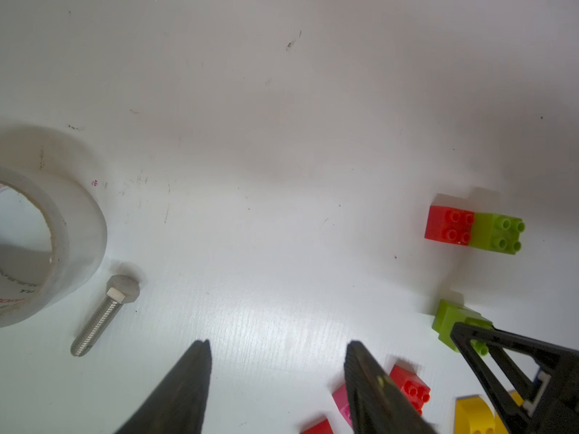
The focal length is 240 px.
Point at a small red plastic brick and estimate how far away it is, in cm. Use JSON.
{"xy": [449, 222], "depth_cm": 23.2}
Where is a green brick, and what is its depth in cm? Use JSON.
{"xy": [495, 234], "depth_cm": 22.2}
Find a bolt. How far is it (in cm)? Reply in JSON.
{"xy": [121, 286], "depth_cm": 18.5}
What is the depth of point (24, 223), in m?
0.186
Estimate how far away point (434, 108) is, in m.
0.238
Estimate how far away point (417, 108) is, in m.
0.235
